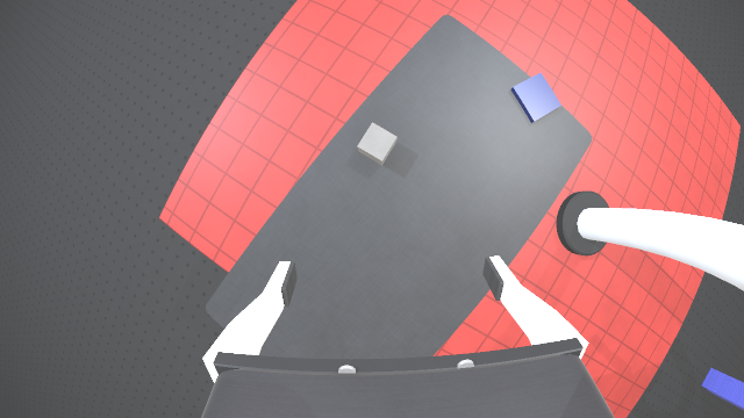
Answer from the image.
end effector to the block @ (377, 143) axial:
26 cm
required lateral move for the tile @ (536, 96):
right
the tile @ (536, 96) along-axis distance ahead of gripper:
30 cm
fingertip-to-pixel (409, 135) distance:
30 cm
